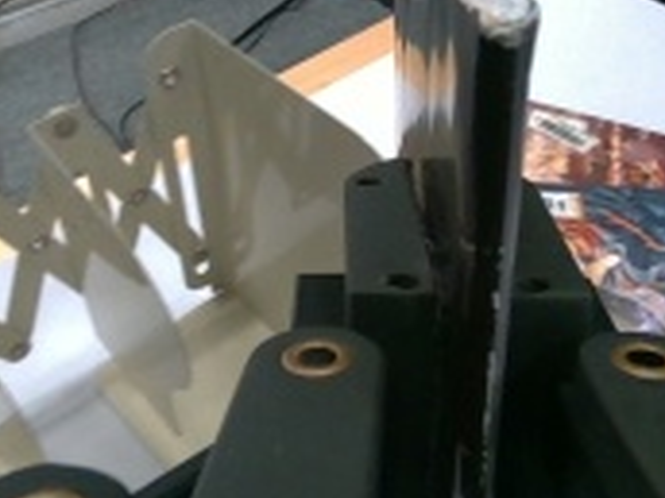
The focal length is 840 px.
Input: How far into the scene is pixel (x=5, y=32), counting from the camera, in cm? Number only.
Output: 177.1
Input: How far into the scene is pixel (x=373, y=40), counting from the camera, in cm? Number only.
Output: 65.5
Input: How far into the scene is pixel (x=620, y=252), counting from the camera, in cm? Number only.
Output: 44.1
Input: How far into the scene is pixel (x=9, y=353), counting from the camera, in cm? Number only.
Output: 39.1
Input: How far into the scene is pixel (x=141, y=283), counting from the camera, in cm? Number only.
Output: 29.4
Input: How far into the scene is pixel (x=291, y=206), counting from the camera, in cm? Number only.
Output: 35.3
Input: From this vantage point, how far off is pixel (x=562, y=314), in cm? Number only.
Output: 8.1
